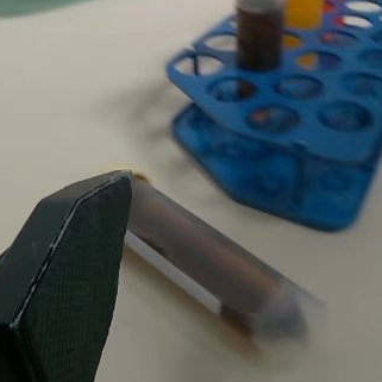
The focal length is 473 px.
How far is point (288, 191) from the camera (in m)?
0.246
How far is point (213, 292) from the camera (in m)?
0.190
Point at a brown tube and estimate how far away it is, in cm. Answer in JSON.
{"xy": [212, 265], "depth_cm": 19.4}
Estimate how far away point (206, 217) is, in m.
0.243
